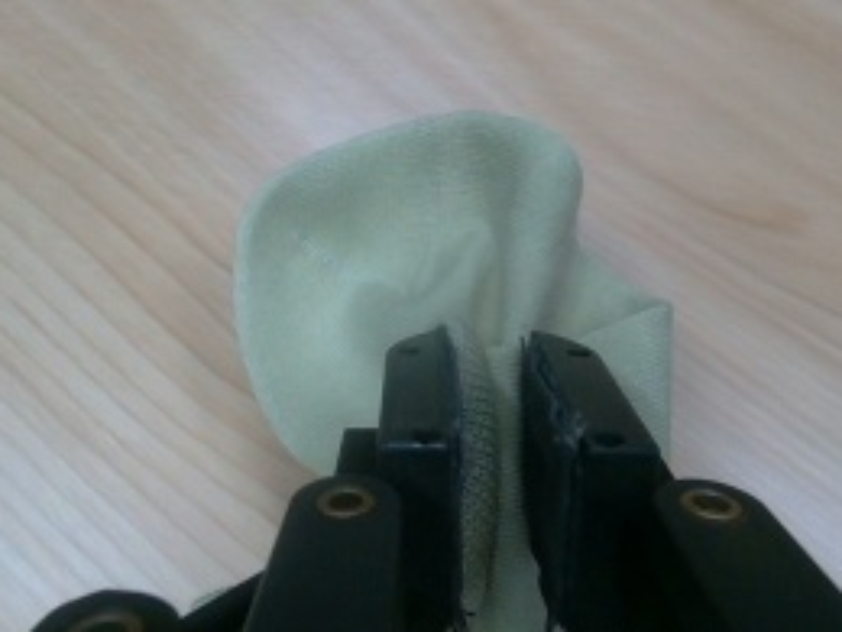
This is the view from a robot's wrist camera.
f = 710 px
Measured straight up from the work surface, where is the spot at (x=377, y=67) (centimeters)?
Approximately 0.0 centimeters.
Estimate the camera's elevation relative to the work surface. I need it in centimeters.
Approximately 14.8 centimeters.
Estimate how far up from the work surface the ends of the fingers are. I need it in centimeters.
Approximately 3.9 centimeters.
